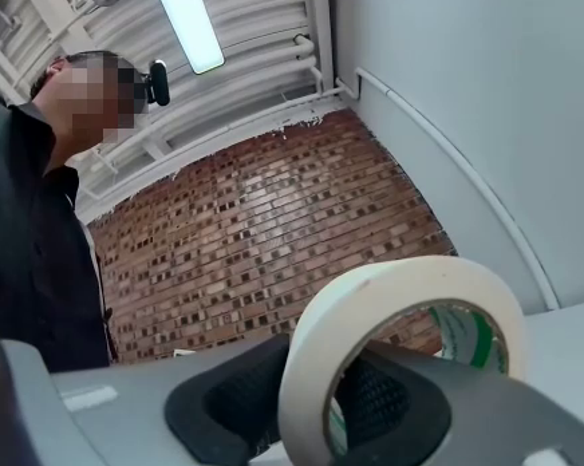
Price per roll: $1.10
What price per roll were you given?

The price given is $1.10 per roll.

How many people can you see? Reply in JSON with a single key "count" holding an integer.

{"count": 1}

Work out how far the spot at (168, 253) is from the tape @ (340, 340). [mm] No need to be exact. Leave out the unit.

1418

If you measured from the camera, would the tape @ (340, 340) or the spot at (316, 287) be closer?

tape @ (340, 340)

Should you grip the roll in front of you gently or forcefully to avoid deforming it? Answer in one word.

Gently

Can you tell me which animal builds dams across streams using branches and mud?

The beaver

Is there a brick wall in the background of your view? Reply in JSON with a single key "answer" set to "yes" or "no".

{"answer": "yes"}

